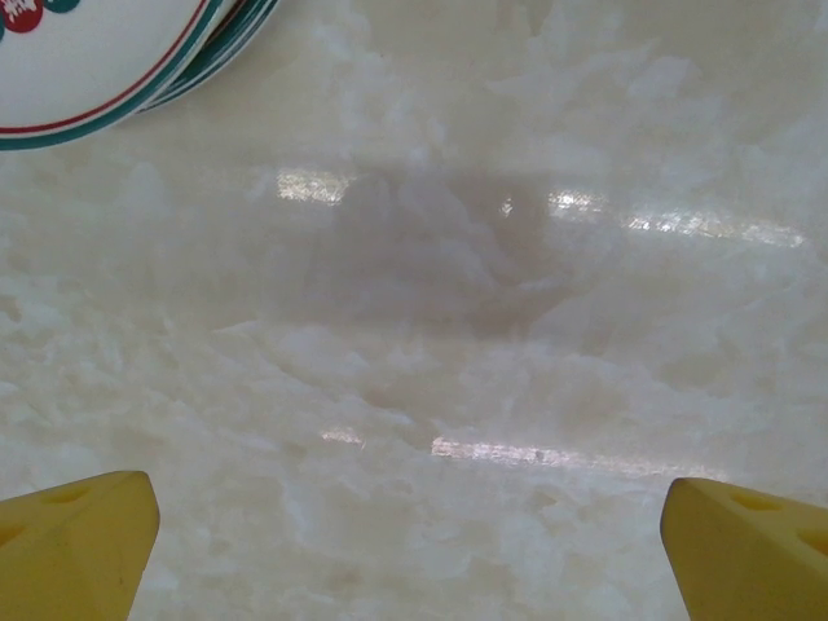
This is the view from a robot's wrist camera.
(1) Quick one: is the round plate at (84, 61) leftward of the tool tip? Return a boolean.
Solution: true
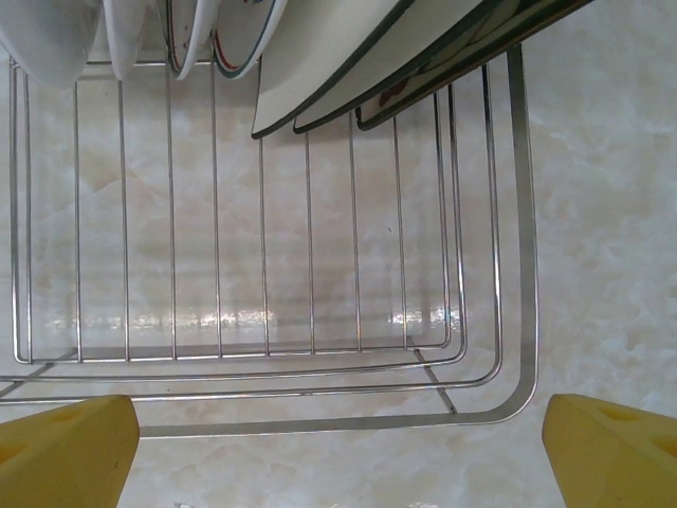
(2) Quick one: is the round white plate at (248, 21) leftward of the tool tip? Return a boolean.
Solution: true
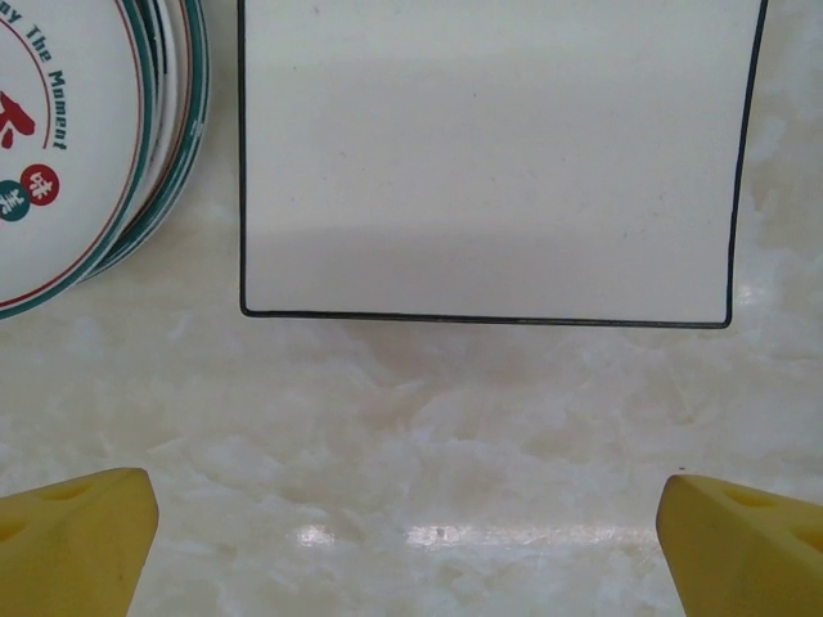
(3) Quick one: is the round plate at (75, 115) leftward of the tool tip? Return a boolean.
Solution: true
